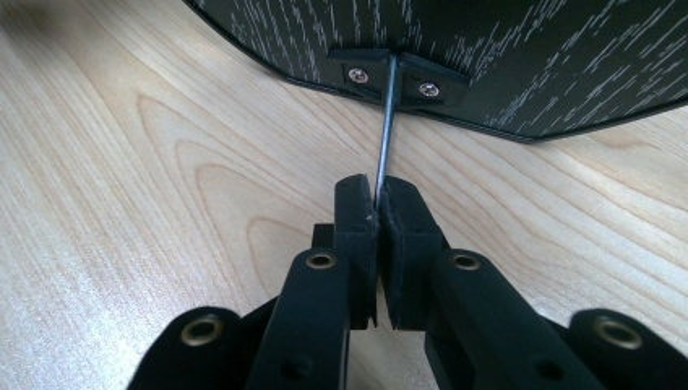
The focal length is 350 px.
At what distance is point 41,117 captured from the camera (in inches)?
5.28

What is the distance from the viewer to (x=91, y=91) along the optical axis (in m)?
0.14

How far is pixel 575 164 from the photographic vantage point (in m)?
0.13

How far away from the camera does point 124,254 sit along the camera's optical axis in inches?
4.22

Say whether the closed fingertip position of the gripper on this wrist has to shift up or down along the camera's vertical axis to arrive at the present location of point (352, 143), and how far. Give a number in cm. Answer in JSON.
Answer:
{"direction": "up", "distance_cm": 2.5}

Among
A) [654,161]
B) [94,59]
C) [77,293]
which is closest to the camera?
[77,293]

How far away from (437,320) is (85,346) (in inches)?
3.65

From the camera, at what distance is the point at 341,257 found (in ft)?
0.23

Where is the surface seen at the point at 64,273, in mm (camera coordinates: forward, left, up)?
(104, 83, -23)

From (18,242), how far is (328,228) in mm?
99

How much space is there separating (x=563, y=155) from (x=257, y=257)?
0.12 metres

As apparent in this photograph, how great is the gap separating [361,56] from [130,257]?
0.09 m

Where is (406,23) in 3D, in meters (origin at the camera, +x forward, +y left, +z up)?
(0.096, -0.017, 0.047)

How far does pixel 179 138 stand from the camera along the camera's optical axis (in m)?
0.13

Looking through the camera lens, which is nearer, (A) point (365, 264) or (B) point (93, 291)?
(A) point (365, 264)

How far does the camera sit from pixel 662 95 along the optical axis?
0.09m

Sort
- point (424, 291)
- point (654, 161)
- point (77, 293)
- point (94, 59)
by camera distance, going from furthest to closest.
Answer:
point (94, 59) → point (654, 161) → point (77, 293) → point (424, 291)

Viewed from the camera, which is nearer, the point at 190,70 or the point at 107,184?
the point at 107,184

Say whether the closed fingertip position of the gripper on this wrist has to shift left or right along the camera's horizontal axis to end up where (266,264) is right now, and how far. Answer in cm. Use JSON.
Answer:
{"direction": "left", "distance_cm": 3.2}

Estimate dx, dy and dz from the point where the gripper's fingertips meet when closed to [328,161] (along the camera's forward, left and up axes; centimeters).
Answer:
(1.4, 1.4, 1.8)

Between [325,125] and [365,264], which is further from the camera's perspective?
[325,125]

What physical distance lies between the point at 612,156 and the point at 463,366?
0.371ft

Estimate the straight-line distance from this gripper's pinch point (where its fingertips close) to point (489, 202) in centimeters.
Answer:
4.1

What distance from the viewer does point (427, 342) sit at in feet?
0.24

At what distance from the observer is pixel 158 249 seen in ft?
0.35

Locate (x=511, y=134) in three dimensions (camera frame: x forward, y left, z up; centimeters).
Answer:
(12.8, -6.1, 2.2)
